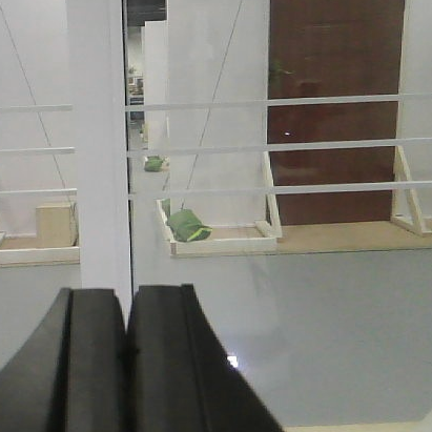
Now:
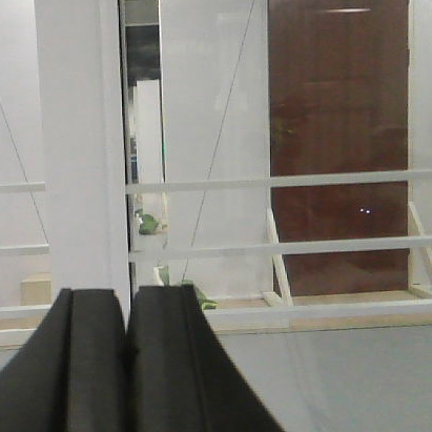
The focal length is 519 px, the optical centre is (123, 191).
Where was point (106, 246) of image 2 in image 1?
[116, 152]
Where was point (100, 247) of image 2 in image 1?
[112, 153]
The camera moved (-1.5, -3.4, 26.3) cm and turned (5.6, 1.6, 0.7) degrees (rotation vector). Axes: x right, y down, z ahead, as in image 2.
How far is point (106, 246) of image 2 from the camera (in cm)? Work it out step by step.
In image 1: (116, 152)
Lens distortion: small
With the camera's turn undone = (116, 152) rotated by (-5.6, -1.6, -0.7) degrees = (101, 203)
Disparity in y = 203 - 246 = -43 px
Pixels from centre = 203 - 191 = 12 px
Depth = (focal length * move down - pixels from centre * move ahead) / disparity = (519 * (-3.4) - 12 * 26.3) / (-43) = (-1764.6 - 315.6) / (-43) = -2080.2 / (-43) = 48.4 cm
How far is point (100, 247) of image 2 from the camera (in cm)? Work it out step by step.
In image 1: (112, 153)
Lens distortion: small
With the camera's turn undone = (112, 153) rotated by (-5.6, -1.6, -0.7) degrees = (97, 204)
Disparity in y = 204 - 247 = -43 px
Pixels from centre = 204 - 191 = 13 px
Depth = (focal length * move down - pixels from centre * move ahead) / disparity = (519 * (-3.4) - 13 * 26.3) / (-43) = (-1764.6 - 341.9) / (-43) = -2106.5 / (-43) = 49.0 cm
